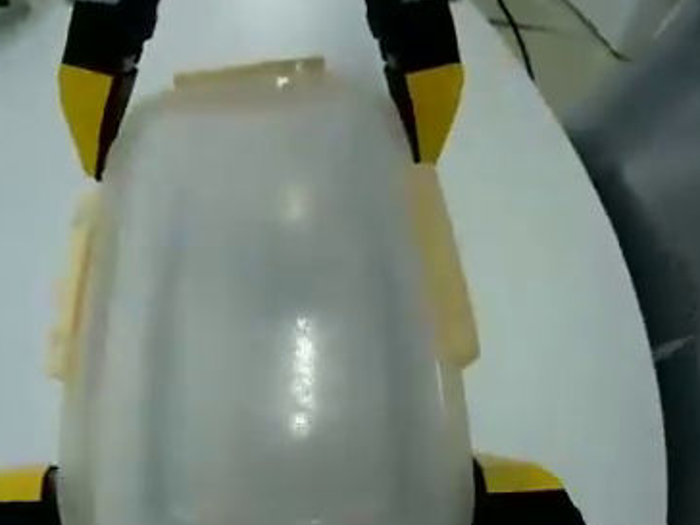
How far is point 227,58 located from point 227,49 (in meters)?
0.015

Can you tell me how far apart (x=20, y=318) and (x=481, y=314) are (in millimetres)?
238

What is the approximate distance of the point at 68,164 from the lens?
21.4 centimetres

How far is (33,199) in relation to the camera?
0.201m

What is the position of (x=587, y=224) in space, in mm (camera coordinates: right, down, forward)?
(147, -24, 218)

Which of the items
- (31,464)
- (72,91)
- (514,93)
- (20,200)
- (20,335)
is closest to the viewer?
(72,91)

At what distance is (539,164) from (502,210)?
53mm

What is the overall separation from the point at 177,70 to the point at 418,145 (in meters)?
0.213

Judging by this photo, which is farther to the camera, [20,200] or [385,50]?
[20,200]

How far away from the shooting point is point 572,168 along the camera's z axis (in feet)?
0.781

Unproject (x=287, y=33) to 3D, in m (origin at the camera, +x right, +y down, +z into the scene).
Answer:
(-0.041, -0.181, 0.285)

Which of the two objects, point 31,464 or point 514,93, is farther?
point 514,93

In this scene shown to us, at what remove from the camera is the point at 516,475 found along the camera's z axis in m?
0.093

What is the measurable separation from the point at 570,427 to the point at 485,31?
1.027 feet

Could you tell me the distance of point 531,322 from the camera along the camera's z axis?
18.7 centimetres

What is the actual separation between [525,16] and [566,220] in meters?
2.394

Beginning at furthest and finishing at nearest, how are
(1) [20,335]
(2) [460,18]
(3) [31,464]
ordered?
(2) [460,18] > (1) [20,335] > (3) [31,464]

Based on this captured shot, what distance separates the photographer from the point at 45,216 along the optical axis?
0.195m

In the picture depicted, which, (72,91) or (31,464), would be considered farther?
(31,464)

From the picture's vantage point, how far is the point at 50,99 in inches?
9.74

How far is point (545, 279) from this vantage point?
0.652ft

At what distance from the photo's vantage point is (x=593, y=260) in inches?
8.14

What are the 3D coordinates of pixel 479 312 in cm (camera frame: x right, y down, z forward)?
(6.3, 2.3, 18.8)
